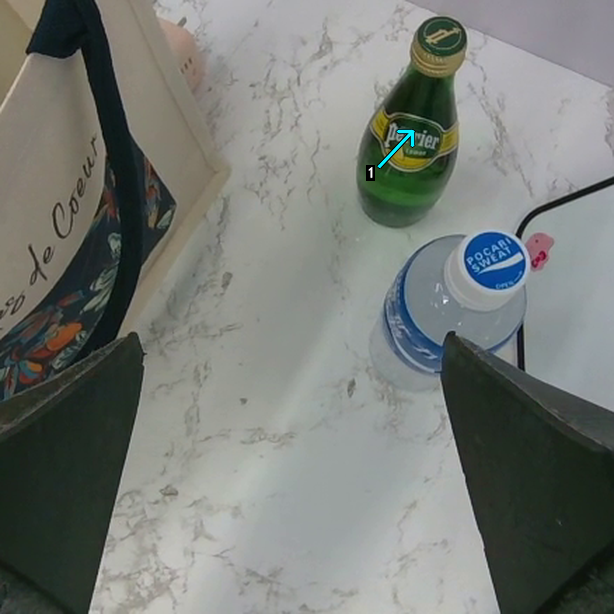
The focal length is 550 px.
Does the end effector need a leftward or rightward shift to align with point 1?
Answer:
right
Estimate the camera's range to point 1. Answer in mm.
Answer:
326 millimetres
